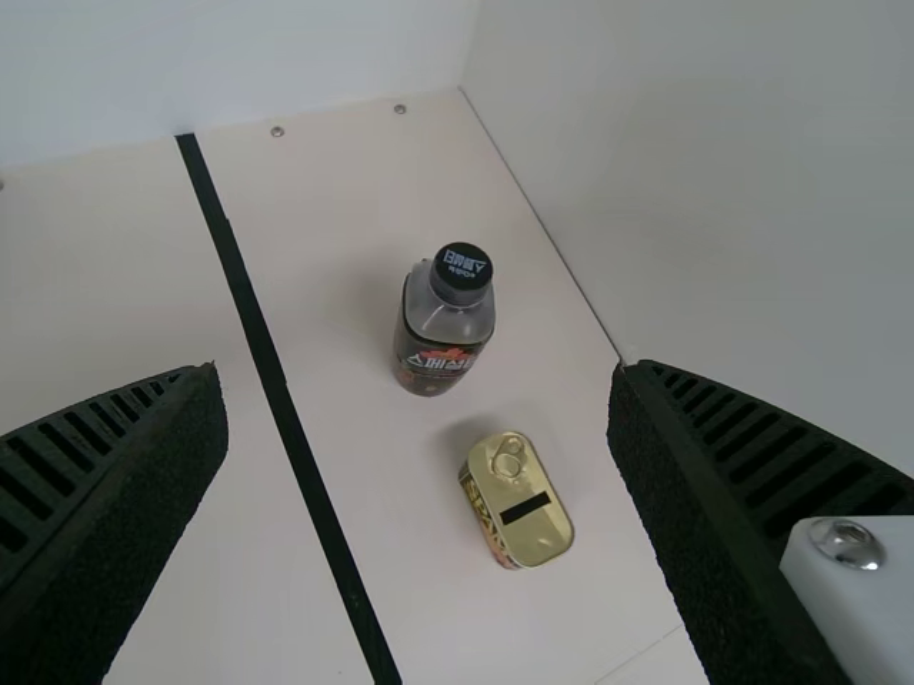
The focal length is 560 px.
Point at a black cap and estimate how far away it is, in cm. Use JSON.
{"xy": [461, 271], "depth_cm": 36.0}
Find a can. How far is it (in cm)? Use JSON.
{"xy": [529, 528], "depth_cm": 41.6}
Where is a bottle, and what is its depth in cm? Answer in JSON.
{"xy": [446, 320], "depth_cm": 38.1}
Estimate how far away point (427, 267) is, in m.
0.398
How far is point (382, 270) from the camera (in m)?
0.540
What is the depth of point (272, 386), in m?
0.471
